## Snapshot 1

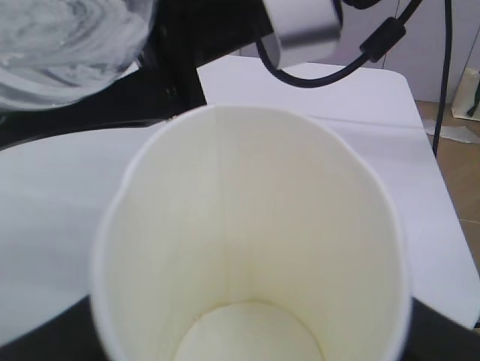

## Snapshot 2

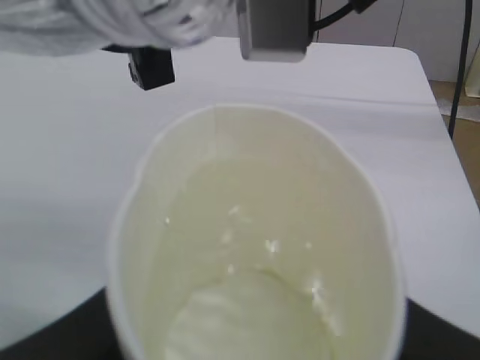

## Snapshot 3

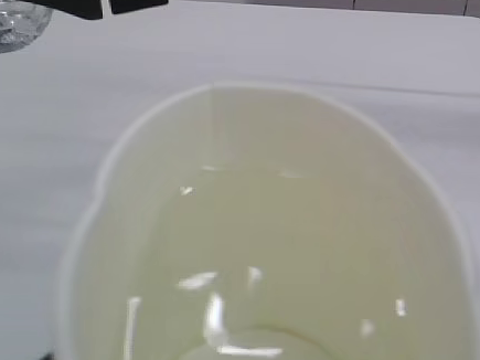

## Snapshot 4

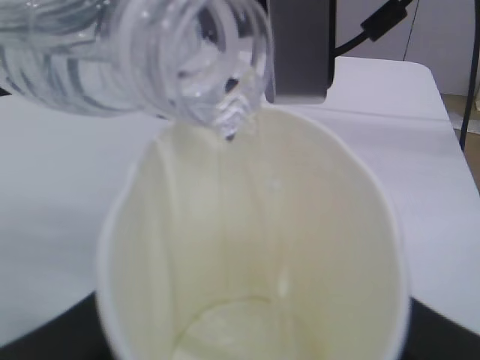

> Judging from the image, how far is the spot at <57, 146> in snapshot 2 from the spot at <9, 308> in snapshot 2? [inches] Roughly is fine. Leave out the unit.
7
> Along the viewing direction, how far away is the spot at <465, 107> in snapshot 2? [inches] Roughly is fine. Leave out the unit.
67
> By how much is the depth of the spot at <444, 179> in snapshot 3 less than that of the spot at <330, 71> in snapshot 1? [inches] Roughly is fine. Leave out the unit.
8
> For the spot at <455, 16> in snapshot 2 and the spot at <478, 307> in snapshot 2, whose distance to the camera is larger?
spot at <455, 16> in snapshot 2
